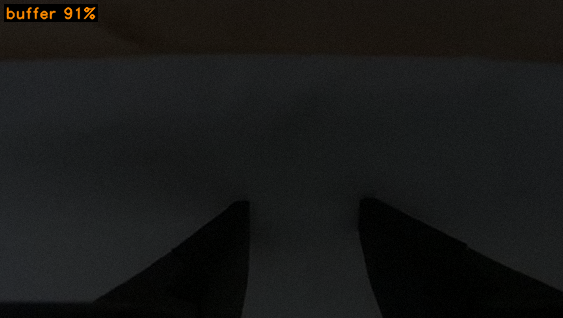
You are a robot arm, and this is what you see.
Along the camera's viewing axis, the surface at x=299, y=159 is 10.6 cm out.
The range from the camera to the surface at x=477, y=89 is 9.7 cm.
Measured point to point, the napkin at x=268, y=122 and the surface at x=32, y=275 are 9.2 cm apart.
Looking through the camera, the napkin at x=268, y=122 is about 10.1 cm away.
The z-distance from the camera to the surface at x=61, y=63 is 9.4 cm.
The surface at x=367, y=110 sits 9.9 cm from the camera.
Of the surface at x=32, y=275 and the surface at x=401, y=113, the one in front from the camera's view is the surface at x=401, y=113.
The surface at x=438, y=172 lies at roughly 10.8 cm from the camera.
